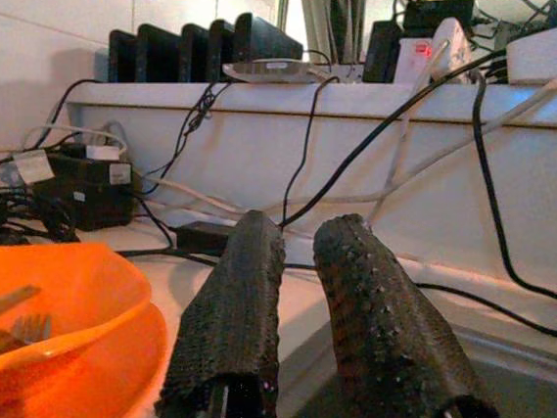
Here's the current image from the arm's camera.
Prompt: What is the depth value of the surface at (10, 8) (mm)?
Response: approx. 660mm

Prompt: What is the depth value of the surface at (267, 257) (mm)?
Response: approx. 81mm

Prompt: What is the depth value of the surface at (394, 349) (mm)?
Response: approx. 61mm

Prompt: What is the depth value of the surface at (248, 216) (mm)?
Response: approx. 102mm

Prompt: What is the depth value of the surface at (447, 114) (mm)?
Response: approx. 410mm

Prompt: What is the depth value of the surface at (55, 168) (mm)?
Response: approx. 602mm

